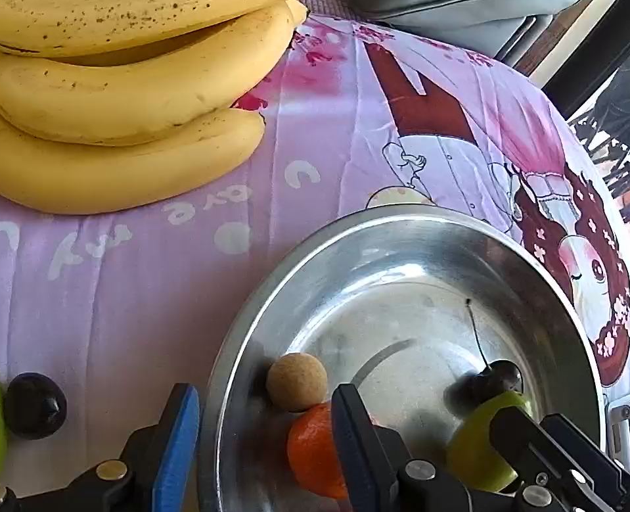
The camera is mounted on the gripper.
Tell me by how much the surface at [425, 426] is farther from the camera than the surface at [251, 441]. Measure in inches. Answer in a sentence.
I'd say 1.4in.

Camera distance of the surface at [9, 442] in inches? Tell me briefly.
Maybe 4.7in.

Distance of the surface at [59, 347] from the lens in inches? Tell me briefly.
About 5.7in.

